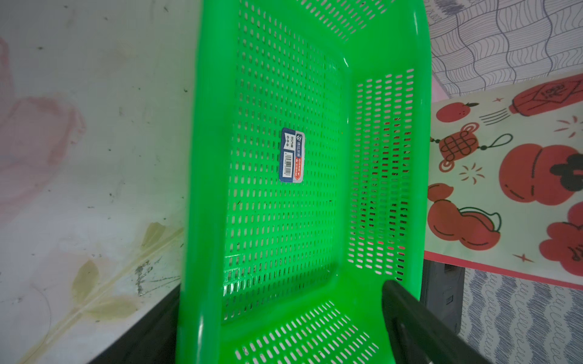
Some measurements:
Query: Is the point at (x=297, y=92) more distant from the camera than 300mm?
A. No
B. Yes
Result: A
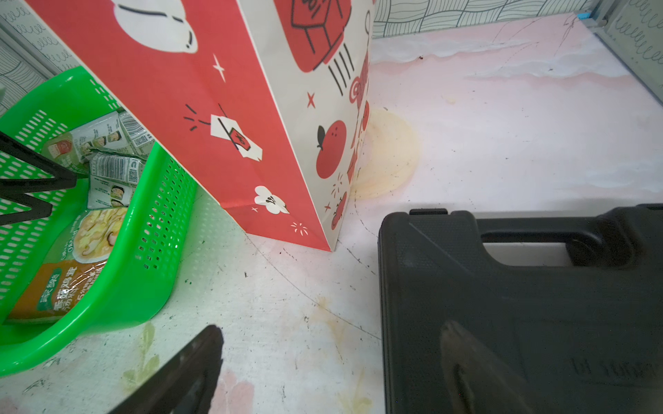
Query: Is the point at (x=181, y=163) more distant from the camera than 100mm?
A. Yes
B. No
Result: A
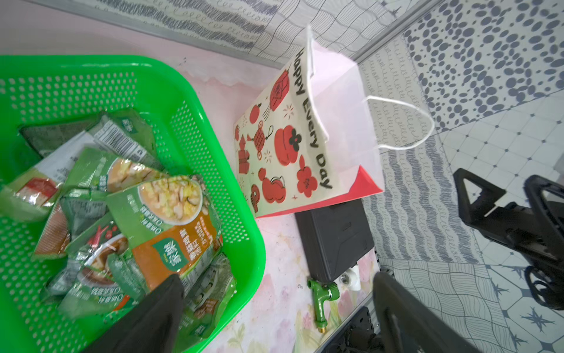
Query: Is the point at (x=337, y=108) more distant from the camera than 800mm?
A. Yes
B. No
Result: B
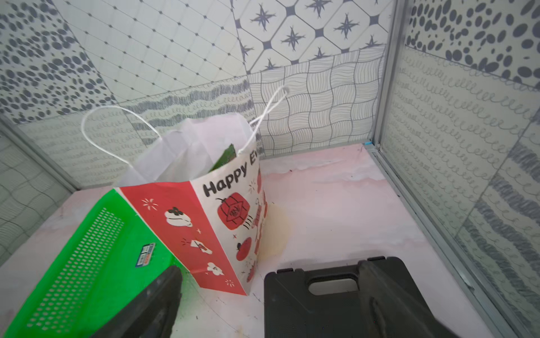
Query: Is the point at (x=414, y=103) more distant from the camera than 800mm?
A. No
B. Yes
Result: A
